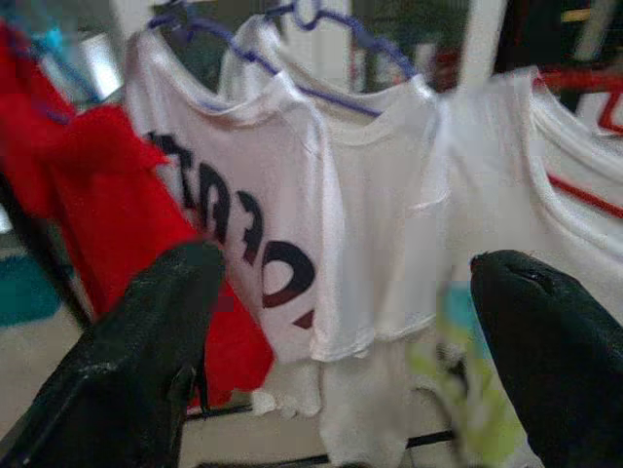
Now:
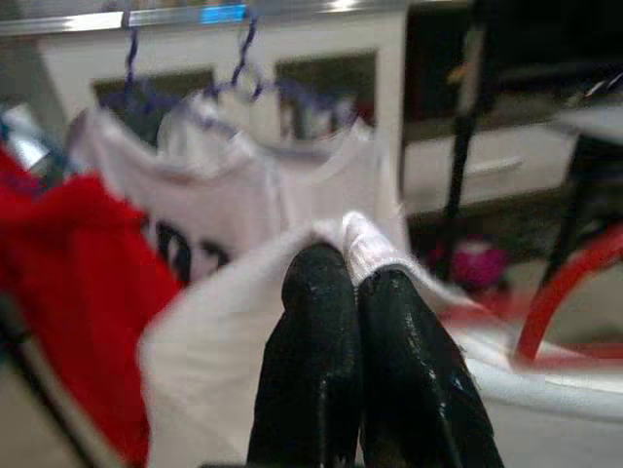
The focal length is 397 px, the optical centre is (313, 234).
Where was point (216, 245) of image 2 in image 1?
[252, 201]
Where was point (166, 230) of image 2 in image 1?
[207, 177]
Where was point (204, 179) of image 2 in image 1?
[246, 123]
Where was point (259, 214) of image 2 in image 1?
[301, 170]
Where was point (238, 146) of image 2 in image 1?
[284, 87]
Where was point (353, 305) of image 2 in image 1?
on the gripper
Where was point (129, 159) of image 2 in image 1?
[171, 91]
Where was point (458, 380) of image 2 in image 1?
on the gripper
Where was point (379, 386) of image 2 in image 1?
on the gripper
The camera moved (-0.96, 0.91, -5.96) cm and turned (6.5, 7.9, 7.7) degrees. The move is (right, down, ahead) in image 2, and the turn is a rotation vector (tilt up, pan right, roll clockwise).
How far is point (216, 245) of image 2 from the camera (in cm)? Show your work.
Match in image 1: (252, 201)
Lens distortion: small
Corrected for the turn = (252, 201) rotated by (-6.5, -7.9, -7.7) degrees = (194, 258)
Parallax in x = 194 - 216 = -22 px
Pixels from centre = 194 - 313 = -119 px
Depth = (focal length × move right - pixels from centre × move ahead) / parallax = (397 × (-0.96) - (-119) × (-5.96)) / (-22) = (-381.12 - 709.24) / (-22) = -1090.36 / (-22) = 49.6 cm
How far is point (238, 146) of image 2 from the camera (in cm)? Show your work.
Match in image 1: (284, 87)
Lens distortion: small
Corrected for the turn = (284, 87) rotated by (-6.5, -7.9, -7.7) degrees = (214, 142)
Parallax in x = 214 - 238 = -24 px
Pixels from centre = 214 - 313 = -99 px
Depth = (focal length × move right - pixels from centre × move ahead) / parallax = (397 × (-0.96) - (-99) × (-5.96)) / (-24) = (-381.12 - 590.04) / (-24) = -971.16 / (-24) = 40.5 cm
